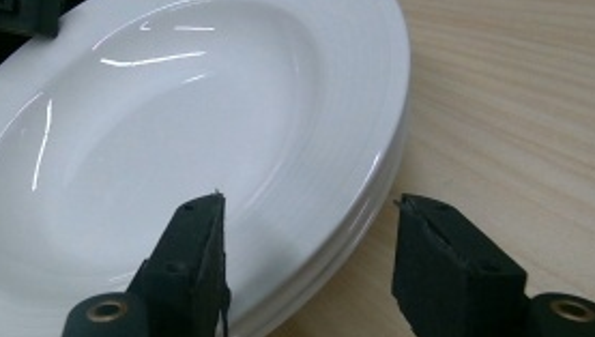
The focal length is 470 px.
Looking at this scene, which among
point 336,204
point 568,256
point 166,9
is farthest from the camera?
point 166,9

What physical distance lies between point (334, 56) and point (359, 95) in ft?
0.085

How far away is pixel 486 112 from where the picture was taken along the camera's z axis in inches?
7.58

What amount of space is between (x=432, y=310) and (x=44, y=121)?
0.709 feet

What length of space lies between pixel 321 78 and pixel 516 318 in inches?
4.53

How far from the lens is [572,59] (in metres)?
0.197

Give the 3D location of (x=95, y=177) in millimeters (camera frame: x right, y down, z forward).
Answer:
(-96, 4, 217)

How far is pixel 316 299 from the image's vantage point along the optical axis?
0.532 ft

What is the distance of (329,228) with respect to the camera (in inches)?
4.79

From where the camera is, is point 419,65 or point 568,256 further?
point 419,65

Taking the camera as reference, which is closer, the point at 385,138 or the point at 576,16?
the point at 385,138

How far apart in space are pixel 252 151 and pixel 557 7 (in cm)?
15.1

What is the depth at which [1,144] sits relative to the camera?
0.696ft

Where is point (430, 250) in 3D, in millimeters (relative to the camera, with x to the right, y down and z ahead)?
(22, 14, 79)

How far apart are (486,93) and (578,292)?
0.295 ft

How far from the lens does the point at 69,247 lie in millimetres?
191

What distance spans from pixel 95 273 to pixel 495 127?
0.166 m

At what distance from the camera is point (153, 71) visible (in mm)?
238

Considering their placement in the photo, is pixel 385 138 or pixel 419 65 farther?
pixel 419 65

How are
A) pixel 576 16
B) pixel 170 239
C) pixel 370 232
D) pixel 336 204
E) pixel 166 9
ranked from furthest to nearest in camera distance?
pixel 166 9 → pixel 576 16 → pixel 370 232 → pixel 336 204 → pixel 170 239

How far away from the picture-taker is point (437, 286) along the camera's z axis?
0.251ft

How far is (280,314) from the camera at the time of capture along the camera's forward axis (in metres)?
0.122

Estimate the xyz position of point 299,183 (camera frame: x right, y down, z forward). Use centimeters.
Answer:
(0.0, 0.5, 13.9)
